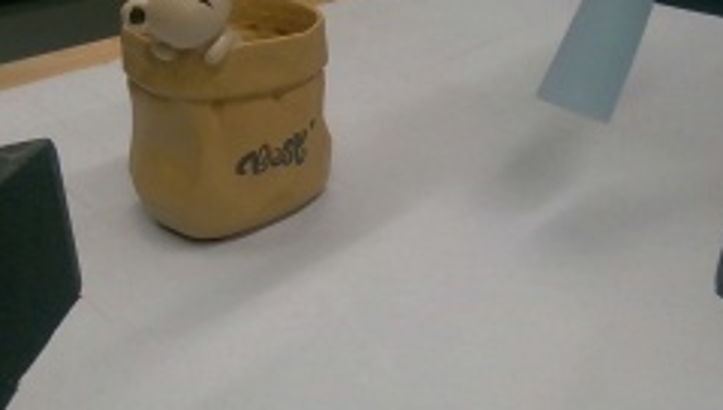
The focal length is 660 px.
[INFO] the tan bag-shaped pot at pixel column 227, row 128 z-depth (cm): 23.5
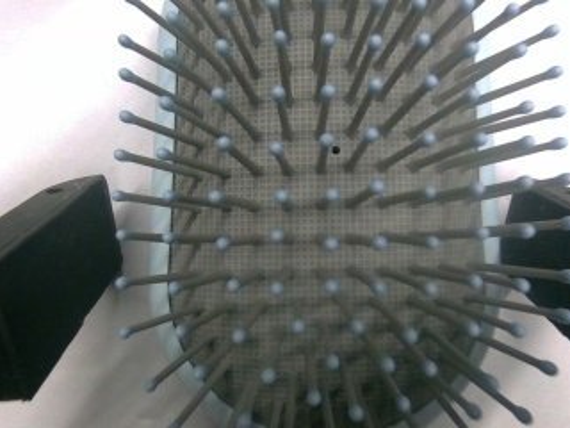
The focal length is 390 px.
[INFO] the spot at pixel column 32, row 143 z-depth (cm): 9.5
